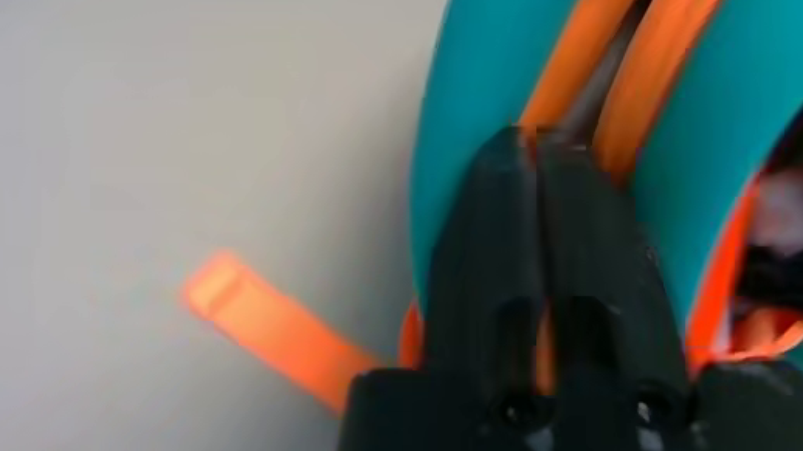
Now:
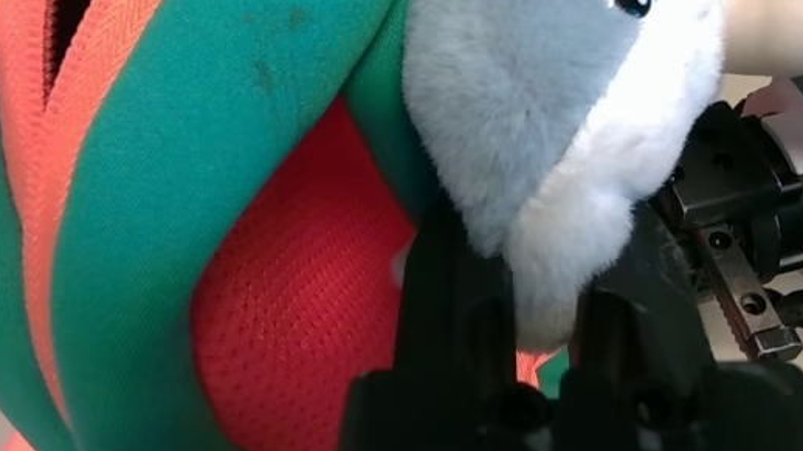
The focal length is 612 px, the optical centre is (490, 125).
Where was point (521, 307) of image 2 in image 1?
moved
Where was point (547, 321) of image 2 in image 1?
moved
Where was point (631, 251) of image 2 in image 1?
on the gripper
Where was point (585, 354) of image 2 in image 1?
on the gripper
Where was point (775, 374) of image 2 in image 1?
on the gripper
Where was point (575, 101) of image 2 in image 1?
out of view
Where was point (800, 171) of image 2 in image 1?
out of view
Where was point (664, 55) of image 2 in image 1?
out of view
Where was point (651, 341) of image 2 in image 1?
on the gripper
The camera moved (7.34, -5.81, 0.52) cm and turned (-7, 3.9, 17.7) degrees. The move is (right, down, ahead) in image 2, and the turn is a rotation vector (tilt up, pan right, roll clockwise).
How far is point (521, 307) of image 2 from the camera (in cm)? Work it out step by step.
Same point in image 1: it moved, so can't triangulate
Estimated depth ≈ 8.1 cm
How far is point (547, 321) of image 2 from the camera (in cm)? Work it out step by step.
Same point in image 1: it moved, so can't triangulate
Estimated depth ≈ 8.2 cm
